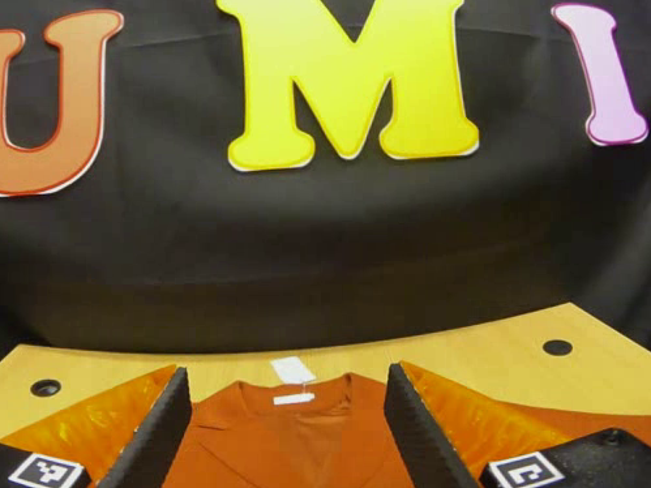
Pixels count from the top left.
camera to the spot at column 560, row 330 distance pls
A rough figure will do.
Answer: 65 centimetres.
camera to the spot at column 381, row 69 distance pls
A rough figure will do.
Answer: 56 centimetres.
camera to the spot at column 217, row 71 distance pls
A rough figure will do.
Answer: 54 centimetres.
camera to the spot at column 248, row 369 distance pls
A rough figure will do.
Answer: 63 centimetres.
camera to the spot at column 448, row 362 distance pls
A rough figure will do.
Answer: 62 centimetres.
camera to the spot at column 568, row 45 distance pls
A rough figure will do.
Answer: 60 centimetres.
